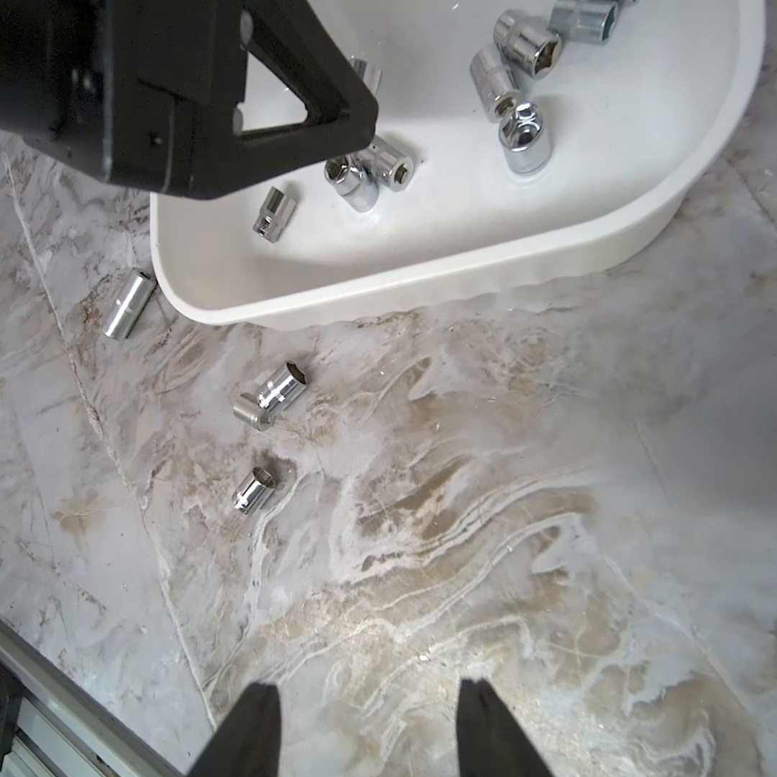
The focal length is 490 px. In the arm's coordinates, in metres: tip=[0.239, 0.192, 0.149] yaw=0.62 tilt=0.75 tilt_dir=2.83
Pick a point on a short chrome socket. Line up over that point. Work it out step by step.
Short chrome socket: at (527, 142)
Spot straight below the gripper: (521, 590)
Offset right in the picture ≈ 0.012 m
Offset up in the picture ≈ 0.178 m
Picture right, in the arm's axes = (cos(yaw), sin(yaw)) = (cos(0.62), sin(0.62)) = (0.814, 0.581)
Picture up, in the arm's axes = (-sin(yaw), cos(yaw)) = (-0.581, 0.814)
Move = offset right * picture right + offset up * picture up = 0.012 * (0.814, 0.581) + 0.178 * (-0.581, 0.814) = (-0.094, 0.152) m
Target = tip + move = (0.239, 0.192) + (-0.094, 0.152) = (0.145, 0.344) m
Length of the move = sqrt((-0.094)^2 + 0.152^2) = 0.179 m
Lined up before moving (within 0.02 m)? 0.179 >= 0.02, so no
